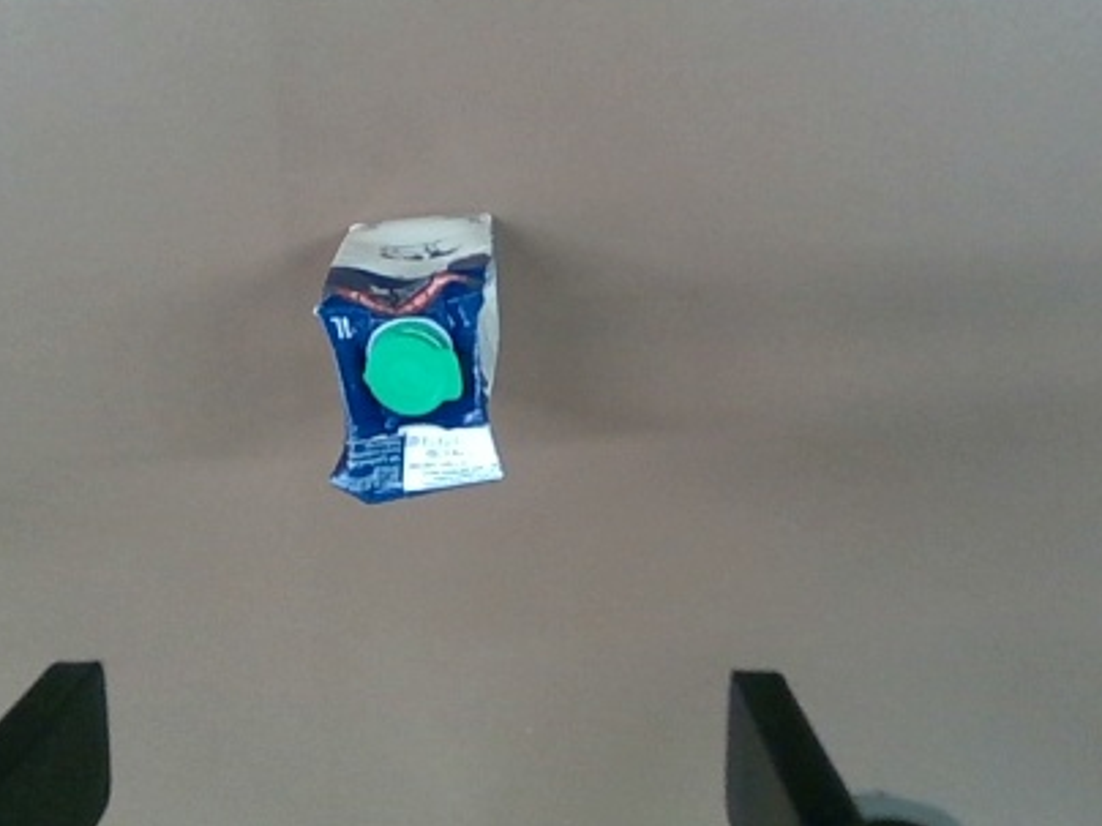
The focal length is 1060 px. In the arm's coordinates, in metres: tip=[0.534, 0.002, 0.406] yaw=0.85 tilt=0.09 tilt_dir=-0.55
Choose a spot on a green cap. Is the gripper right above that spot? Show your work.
Green cap: pixel (410, 369)
Going straight down, the gripper lands at: (450, 361)
Offset right in the picture ≈ -0.014 m
Offset up in the picture ≈ -0.004 m
Picture right, in the arm's axes = (cos(yaw), sin(yaw)) = (cos(0.85), sin(0.85)) = (0.660, 0.751)
Picture up, in the arm's axes = (-sin(yaw), cos(yaw)) = (-0.751, 0.660)
Move = offset right * picture right + offset up * picture up = -0.014 * (0.660, 0.751) + (-0.004) * (-0.751, 0.660) = (-0.006, -0.013) m
New position = tip + move = (0.534, 0.002) + (-0.006, -0.013) = (0.528, -0.011) m
Distance to move = sqrt((-0.006)^2 + (-0.013)^2) = 0.014 m
Lined up (within 0.02 m)? 0.014 < 0.02, so yes
